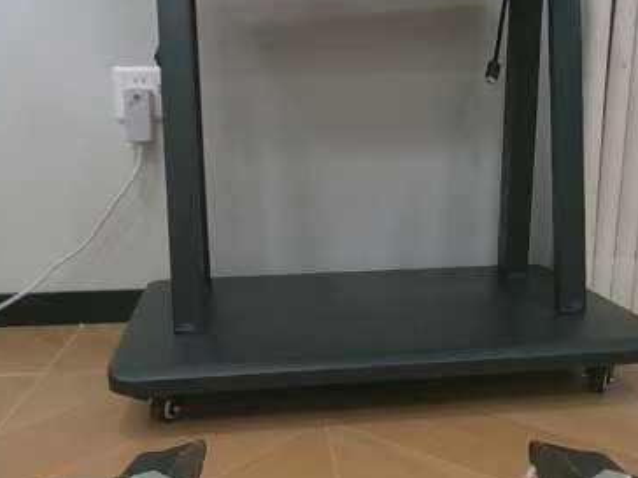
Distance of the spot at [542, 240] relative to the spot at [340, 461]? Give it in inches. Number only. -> 24.3
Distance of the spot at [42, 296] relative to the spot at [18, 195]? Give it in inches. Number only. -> 7.1
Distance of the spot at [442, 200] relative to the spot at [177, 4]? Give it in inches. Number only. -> 22.1
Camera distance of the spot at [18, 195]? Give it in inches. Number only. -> 45.5
